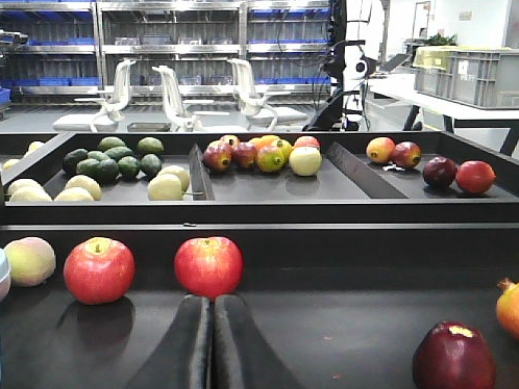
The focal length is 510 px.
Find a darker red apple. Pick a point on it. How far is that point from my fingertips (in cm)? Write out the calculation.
Where the fingertips would meet: at (212, 335), depth ≈ 12.0 cm
Darker red apple: at (98, 271), depth ≈ 69.9 cm
Forward = object depth − fingertip depth = 69.9 − 12.0 = 57.9 cm
Right of the fingertips ≈ -15.4 cm
Down from the fingertips ≈ 5.8 cm
Total distance = √(forward² + right² + down²) = √(57.9² + (-15.4)² + 5.8²) = 60.2 cm
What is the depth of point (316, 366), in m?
0.598
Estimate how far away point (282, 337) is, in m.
0.656
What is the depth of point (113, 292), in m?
0.718
